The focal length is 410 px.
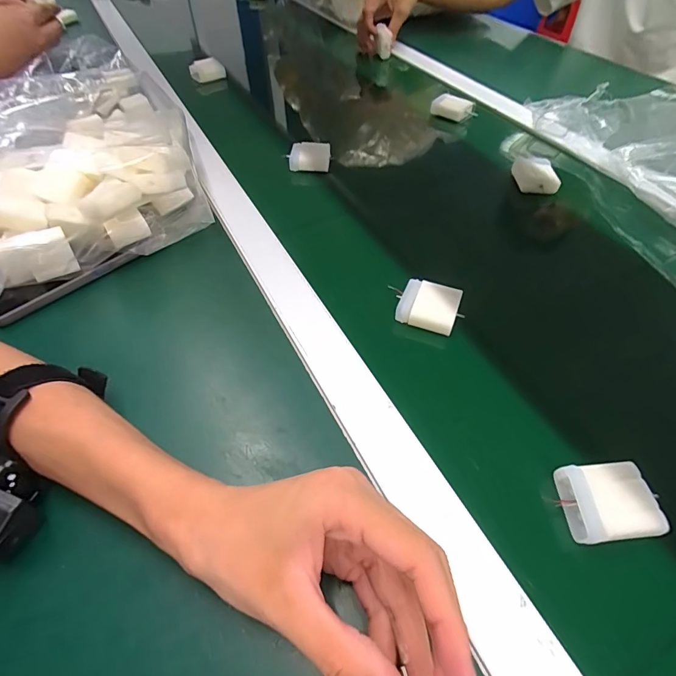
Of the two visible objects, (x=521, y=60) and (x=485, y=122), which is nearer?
(x=521, y=60)

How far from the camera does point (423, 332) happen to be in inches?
13.97

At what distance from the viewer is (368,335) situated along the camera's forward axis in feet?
1.223

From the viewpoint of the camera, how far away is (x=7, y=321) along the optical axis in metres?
0.353

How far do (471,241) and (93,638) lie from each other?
118.0 centimetres

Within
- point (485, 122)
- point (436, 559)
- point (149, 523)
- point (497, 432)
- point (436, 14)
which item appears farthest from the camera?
point (485, 122)

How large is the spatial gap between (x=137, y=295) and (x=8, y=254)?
0.102 metres

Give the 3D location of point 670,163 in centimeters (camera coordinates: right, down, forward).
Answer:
(37.2, -19.5, 45.4)

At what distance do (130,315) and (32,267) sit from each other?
87 mm

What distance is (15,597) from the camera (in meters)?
0.228

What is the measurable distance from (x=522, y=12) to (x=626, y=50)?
9.43 inches

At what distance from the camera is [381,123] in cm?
95.8

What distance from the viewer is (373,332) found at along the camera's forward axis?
1.213ft

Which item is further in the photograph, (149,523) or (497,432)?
(497,432)

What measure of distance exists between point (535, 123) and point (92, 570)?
0.677 m

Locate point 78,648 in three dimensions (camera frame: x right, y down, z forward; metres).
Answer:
(-0.137, 0.163, 0.214)

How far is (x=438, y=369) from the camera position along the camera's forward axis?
0.361 metres

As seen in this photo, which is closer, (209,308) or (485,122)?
(209,308)

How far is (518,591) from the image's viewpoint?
0.223m

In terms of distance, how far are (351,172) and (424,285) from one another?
34.18 inches

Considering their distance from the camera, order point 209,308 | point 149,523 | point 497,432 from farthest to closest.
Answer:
point 209,308 > point 497,432 > point 149,523

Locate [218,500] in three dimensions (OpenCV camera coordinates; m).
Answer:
(-0.061, 0.084, 0.208)

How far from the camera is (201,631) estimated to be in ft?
0.714
